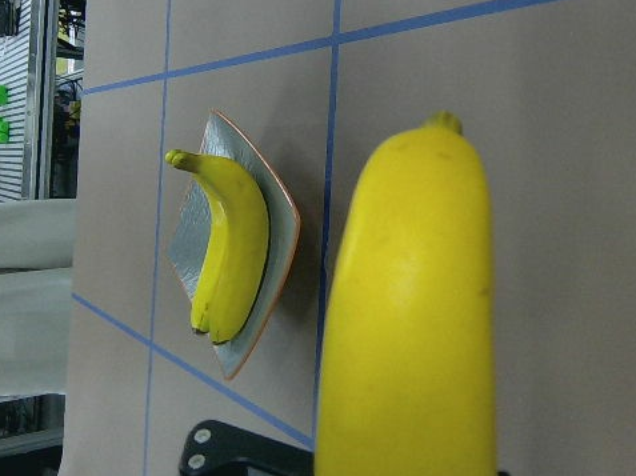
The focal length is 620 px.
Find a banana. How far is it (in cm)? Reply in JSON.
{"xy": [407, 384], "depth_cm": 11.9}
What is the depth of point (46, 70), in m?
1.733
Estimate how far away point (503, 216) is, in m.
0.446
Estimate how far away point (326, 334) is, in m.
0.132
